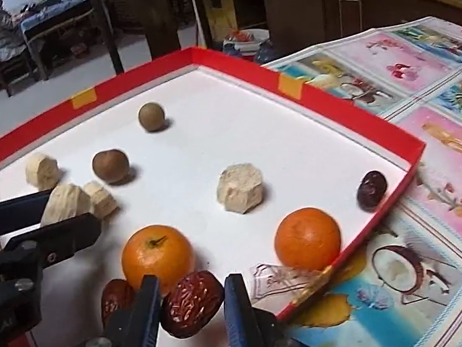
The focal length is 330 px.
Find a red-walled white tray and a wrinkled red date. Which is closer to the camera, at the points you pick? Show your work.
Red-walled white tray: at (233, 111), depth ~ 26.5 cm
Wrinkled red date: at (194, 300), depth ~ 11.5 cm
Depths: 11.5 < 26.5
Closer: wrinkled red date
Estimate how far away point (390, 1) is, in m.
0.957
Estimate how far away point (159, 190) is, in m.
0.209
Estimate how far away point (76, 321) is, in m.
0.153
